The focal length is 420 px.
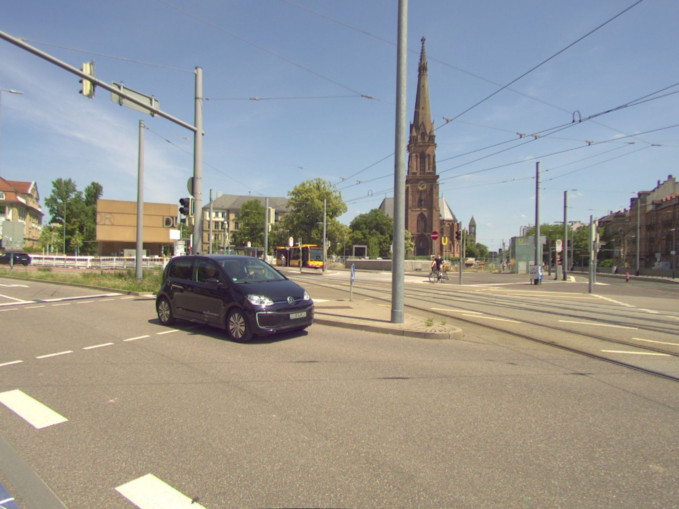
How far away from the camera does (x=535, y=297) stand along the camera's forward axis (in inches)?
666

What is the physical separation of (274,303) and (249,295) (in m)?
0.49

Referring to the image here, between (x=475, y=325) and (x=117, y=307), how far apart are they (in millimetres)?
9156

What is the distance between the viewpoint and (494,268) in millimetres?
61868

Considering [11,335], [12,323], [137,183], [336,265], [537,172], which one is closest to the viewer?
[11,335]

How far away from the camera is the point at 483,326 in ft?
29.5

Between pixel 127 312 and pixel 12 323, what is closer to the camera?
pixel 12 323

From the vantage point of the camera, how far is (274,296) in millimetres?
7640

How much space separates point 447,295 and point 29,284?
61.5 feet

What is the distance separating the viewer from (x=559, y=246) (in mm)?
42172

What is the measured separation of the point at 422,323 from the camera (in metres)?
8.50

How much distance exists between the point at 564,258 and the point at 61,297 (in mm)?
36313

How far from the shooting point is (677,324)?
1006 cm

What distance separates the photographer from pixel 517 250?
50.3 m

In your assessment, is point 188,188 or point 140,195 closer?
point 188,188

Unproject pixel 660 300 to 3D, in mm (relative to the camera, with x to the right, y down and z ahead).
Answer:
(11919, 1677, 16811)

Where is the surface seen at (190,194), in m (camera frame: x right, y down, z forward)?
(-4.76, -1.87, 13.21)

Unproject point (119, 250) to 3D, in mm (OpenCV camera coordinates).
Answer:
(-27736, -441, 51361)

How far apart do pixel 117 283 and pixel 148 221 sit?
117 feet

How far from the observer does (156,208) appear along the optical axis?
5028 cm

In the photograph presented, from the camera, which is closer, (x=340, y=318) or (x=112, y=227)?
(x=340, y=318)

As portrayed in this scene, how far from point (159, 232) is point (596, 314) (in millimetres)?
48410

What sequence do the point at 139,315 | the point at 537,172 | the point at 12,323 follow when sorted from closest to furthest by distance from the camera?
the point at 12,323
the point at 139,315
the point at 537,172
